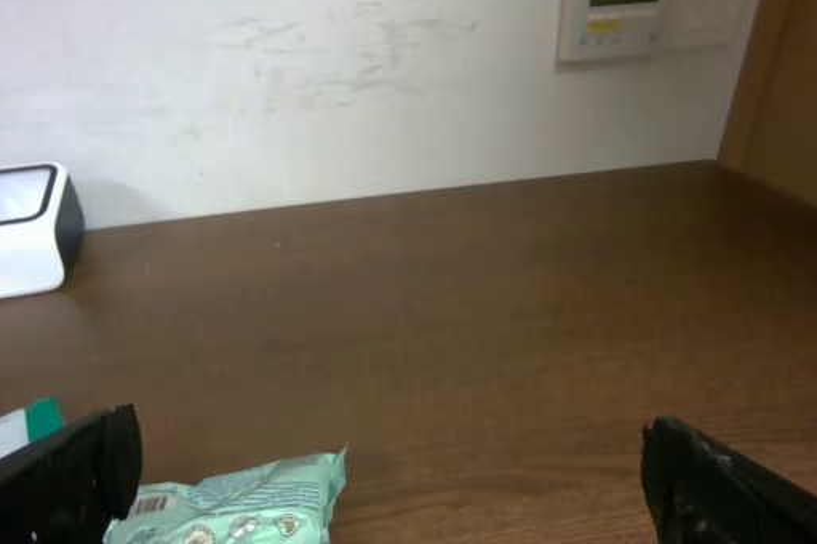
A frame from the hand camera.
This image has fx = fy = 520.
The pale green packet at column 263, row 504, left of the hand or right of it?
Answer: left
lateral offset of the barcode at column 149, row 504 from the gripper fingers? (Unit: inches) Number only. Positive means right.
Answer: -4.3
tcp to the barcode at column 149, row 504 along the approach axis, how far
(Unit: inches) Number only.
Answer: 4.0
camera image wise should i go up or down to be aiming at the pale green packet at column 263, row 504
Answer: down
